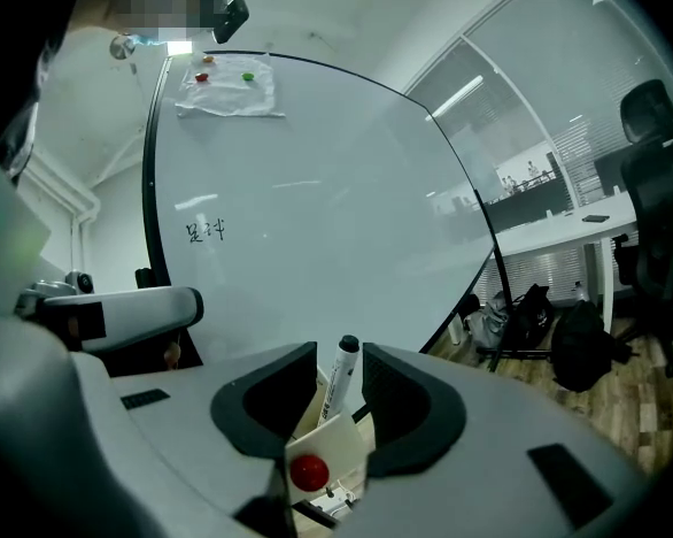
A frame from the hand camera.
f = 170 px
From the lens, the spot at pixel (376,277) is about 12 inches away.
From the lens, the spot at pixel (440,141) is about 27 inches away.
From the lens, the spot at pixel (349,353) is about 4 inches away.
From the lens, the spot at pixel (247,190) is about 8 inches away.
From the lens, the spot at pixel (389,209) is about 14 inches away.
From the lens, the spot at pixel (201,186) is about 7 inches away.
